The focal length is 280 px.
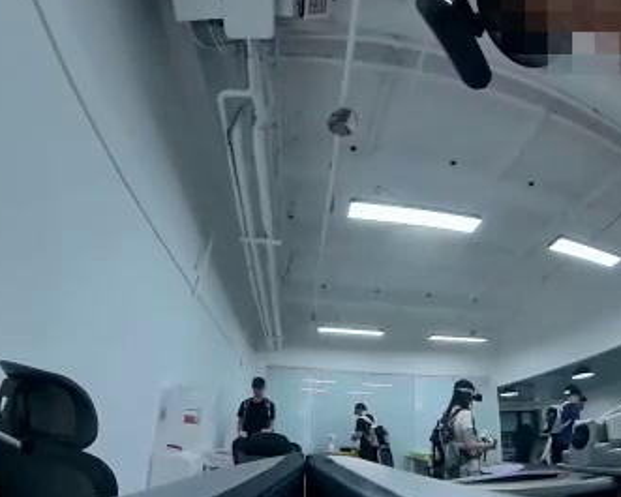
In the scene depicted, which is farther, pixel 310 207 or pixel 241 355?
pixel 241 355

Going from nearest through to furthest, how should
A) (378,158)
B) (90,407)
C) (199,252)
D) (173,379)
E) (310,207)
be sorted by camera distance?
(90,407), (173,379), (199,252), (378,158), (310,207)

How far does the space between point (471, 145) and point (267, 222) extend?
2210 millimetres

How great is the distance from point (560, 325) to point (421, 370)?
2.856 metres

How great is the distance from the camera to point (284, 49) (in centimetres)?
193.2

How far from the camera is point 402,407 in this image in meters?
4.810

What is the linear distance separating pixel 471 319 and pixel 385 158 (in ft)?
15.523

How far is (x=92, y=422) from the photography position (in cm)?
43.6

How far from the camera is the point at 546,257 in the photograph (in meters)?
3.977

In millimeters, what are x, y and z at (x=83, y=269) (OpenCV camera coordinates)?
(-979, 47, 1026)

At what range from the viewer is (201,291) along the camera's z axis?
8.375 feet

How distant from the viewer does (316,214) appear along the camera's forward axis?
12.725 feet

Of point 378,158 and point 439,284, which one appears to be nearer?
point 378,158

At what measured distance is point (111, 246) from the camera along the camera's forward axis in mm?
1236

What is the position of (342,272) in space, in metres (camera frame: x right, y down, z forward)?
(0.571, 0.425, 5.038)

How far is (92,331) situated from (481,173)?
3.709 m

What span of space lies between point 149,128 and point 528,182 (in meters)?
3.774

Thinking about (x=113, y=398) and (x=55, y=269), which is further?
(x=113, y=398)

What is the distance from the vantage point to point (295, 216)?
393.1 cm

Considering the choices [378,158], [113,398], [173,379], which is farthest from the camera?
[378,158]

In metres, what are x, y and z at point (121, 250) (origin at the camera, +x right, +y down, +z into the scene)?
(-0.981, -0.026, 1.316)

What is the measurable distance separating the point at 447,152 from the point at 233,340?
139.77 inches

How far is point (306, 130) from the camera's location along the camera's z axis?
283.8 centimetres
